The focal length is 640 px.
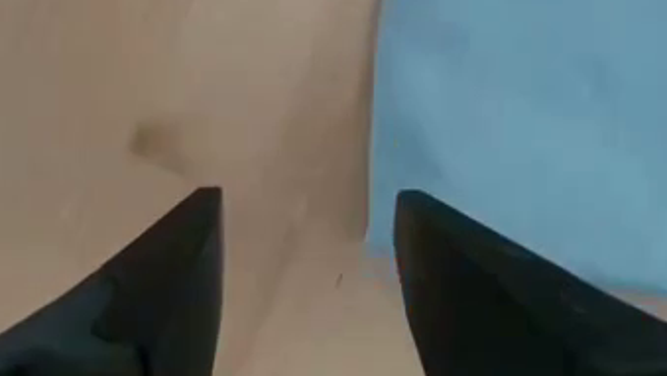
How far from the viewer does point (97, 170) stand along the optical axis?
15.2 cm

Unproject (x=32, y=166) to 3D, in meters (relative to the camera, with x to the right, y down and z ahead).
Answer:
(-0.075, -0.005, 0.151)

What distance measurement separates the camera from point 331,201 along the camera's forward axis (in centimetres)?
15.9

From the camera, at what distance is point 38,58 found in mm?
148

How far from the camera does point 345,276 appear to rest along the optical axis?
161 mm

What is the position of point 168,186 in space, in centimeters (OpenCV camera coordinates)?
(-4.1, 0.0, 15.4)

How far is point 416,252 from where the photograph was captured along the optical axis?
0.322ft

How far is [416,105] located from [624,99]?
50 mm

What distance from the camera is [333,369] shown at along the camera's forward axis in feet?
0.54

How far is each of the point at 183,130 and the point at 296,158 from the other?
2.8cm

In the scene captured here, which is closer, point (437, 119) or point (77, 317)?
point (77, 317)

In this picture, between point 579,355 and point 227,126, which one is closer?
point 579,355

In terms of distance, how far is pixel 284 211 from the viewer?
0.16m

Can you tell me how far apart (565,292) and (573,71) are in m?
0.10

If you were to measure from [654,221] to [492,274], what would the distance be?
0.10 metres

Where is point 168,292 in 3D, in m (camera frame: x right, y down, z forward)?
(-0.019, 0.012, 0.072)

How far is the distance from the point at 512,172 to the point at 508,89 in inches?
0.79

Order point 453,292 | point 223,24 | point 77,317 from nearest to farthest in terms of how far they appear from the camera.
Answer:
point 77,317, point 453,292, point 223,24

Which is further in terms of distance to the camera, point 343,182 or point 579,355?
point 343,182

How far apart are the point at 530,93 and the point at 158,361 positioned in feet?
0.40

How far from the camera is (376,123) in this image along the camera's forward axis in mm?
158

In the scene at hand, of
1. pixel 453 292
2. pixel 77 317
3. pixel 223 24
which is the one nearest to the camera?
pixel 77 317

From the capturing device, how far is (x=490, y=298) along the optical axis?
0.253 ft
